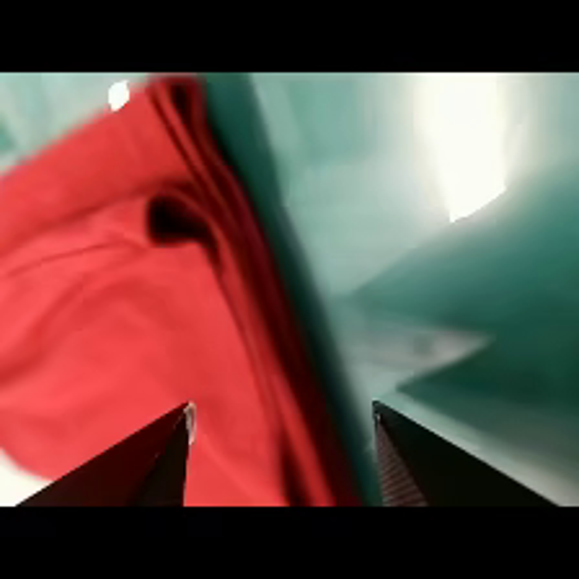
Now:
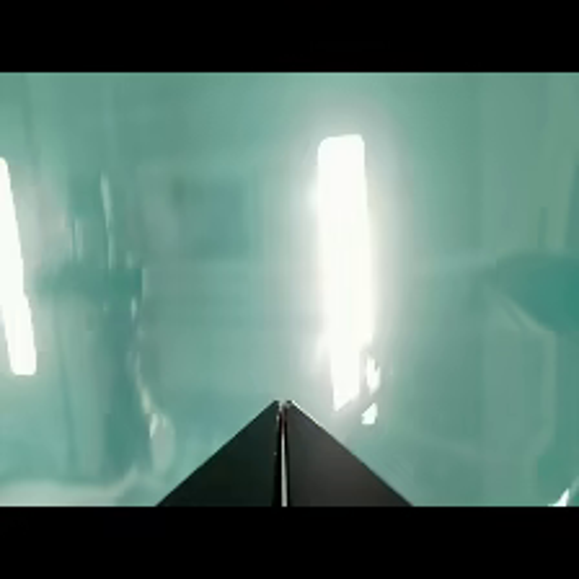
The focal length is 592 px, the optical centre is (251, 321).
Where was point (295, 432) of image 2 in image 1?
on the gripper
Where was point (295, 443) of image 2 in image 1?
on the gripper
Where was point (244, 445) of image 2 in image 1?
on the gripper
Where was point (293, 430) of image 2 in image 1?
on the gripper
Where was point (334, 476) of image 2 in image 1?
on the gripper
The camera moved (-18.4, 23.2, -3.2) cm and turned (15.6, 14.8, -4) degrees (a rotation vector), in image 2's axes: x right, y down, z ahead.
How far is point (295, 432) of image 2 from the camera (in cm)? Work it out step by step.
Match in image 1: it moves with the camera, so can't triangulate
Depth by eye ≈ 14.0 cm
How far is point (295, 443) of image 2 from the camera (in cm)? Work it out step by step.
Match in image 1: it moves with the camera, so can't triangulate
Depth by eye ≈ 13.6 cm
